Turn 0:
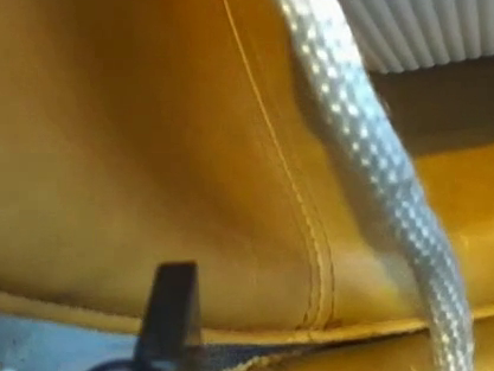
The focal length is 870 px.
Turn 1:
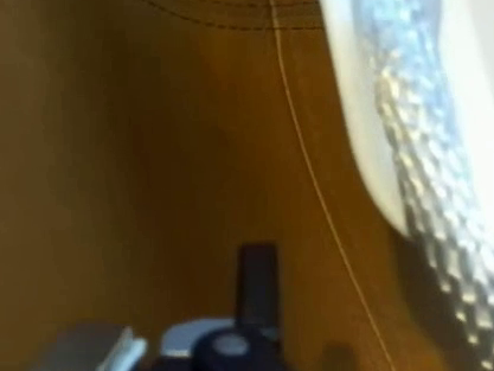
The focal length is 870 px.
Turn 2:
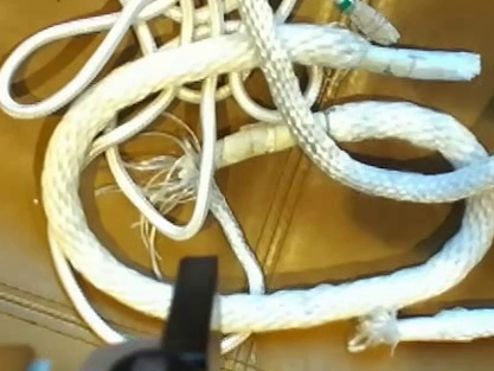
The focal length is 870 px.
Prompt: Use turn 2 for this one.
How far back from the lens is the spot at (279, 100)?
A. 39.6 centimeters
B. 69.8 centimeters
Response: A

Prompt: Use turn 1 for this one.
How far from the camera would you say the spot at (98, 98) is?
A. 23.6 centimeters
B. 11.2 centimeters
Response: A

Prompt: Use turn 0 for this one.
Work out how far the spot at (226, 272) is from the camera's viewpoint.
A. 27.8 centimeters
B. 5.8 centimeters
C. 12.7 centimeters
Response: A

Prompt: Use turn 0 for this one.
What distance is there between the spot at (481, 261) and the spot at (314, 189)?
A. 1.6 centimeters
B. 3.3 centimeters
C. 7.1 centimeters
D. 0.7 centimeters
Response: C

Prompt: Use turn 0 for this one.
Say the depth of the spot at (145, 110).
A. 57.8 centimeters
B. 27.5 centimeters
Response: B

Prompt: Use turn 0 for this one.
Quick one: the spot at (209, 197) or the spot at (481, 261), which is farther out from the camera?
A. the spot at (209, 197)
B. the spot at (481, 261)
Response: B

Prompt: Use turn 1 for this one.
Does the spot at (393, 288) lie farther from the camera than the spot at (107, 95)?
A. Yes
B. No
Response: A

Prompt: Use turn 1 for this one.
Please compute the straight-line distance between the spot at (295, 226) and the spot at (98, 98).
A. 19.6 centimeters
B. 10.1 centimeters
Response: B

